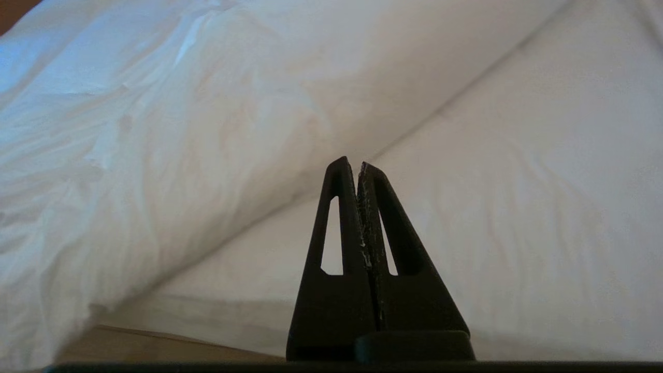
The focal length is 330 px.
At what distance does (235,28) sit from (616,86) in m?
0.599

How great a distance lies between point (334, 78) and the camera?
1.482ft

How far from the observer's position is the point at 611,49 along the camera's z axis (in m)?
0.532

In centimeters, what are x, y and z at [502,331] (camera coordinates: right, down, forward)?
(18.3, 15.4, 36.1)

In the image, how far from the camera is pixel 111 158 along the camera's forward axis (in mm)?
529

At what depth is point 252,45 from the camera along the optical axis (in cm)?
52.8

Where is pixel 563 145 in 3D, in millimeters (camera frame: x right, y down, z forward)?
(306, -57, 443)

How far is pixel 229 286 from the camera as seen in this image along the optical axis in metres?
0.447

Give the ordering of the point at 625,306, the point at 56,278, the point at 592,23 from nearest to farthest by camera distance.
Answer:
the point at 625,306 → the point at 56,278 → the point at 592,23

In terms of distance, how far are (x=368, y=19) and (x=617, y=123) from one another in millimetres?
364

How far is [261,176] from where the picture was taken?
42.0 centimetres

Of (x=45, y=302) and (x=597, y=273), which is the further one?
(x=45, y=302)

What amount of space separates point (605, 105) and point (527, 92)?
10.1 centimetres

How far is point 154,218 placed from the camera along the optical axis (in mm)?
416

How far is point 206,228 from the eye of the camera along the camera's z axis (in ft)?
1.382

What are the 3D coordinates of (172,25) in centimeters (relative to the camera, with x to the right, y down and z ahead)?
(-41.1, -42.0, 86.2)

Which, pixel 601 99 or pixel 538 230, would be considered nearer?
pixel 538 230

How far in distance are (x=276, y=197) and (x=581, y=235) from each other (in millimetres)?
356

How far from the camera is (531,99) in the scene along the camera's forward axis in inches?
19.91

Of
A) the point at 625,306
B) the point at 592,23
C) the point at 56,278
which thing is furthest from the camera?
the point at 592,23

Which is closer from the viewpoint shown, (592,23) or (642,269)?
(642,269)

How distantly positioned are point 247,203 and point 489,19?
1.410 ft

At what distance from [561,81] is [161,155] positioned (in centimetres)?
59.5
